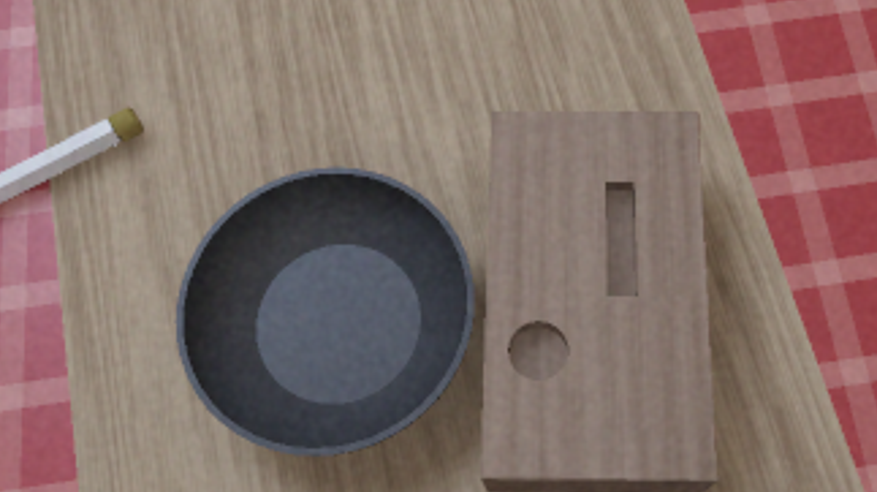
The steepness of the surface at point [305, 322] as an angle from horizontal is 0°.
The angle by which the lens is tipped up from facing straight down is 20°.
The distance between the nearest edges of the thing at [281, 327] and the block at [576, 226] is 4 millimetres.
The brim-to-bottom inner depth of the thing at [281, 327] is 21 millimetres.
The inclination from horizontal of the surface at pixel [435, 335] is 38°.
